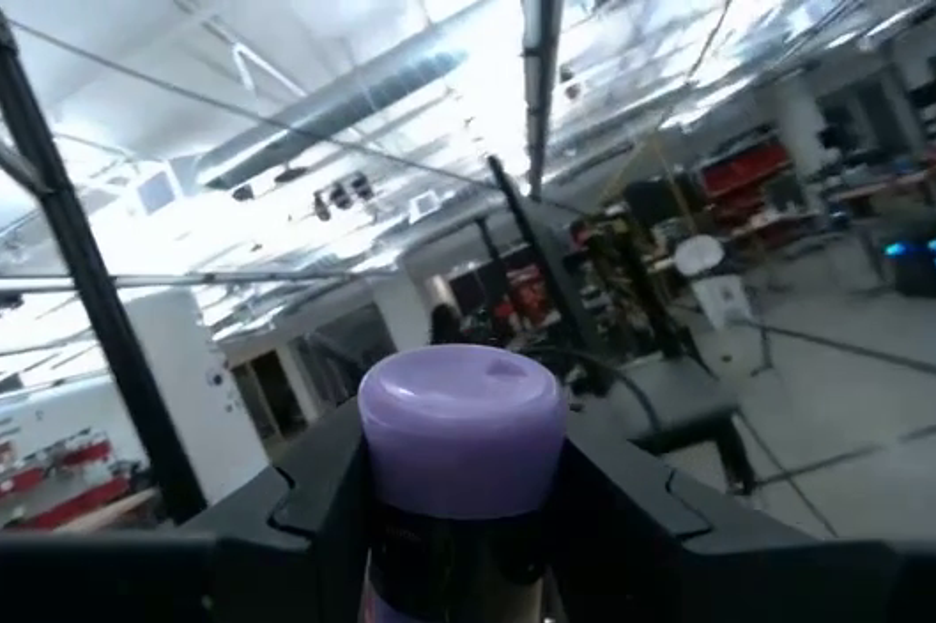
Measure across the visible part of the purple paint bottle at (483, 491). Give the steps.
Physical span ≈ 2.6 cm
Edges: (375, 491), (547, 491)
Span in pixels = 547 − 375 = 172 px
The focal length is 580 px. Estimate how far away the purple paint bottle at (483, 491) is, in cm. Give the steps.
Depth = focal length × physical span ÷ span in pixels = 580 × 2.6 ÷ 172 = 8.8 cm
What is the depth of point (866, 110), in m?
4.286
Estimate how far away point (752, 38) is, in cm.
458.5
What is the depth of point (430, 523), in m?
0.083
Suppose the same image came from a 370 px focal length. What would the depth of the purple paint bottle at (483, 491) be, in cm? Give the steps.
Depth = focal length × physical span ÷ span in pixels = 370 × 2.6 ÷ 172 = 5.6 cm
